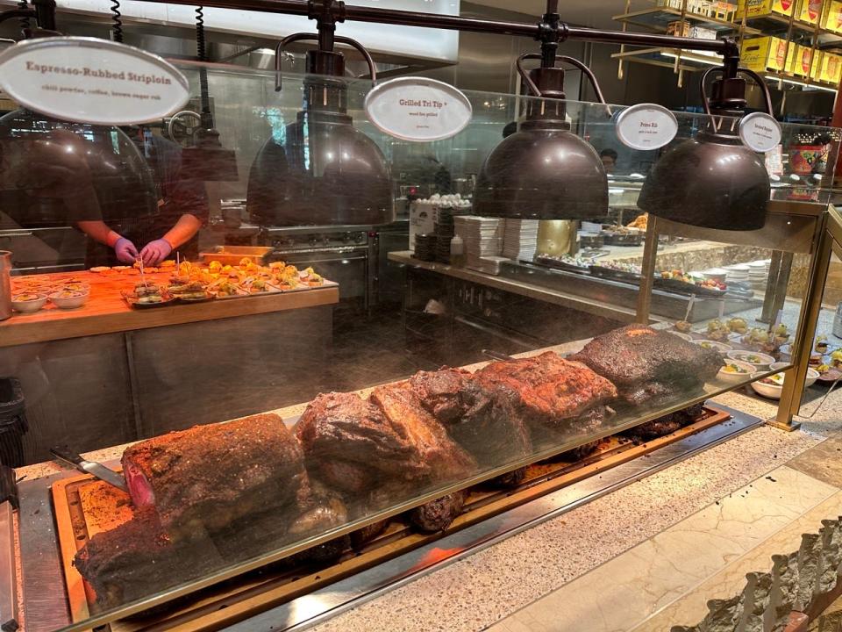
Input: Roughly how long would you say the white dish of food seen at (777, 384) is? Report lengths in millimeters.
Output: 176
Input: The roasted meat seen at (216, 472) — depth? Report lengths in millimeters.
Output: 1041
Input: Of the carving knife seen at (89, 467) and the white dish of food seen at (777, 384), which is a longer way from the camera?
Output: white dish of food
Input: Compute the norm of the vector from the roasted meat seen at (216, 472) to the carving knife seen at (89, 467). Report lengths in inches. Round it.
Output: 11
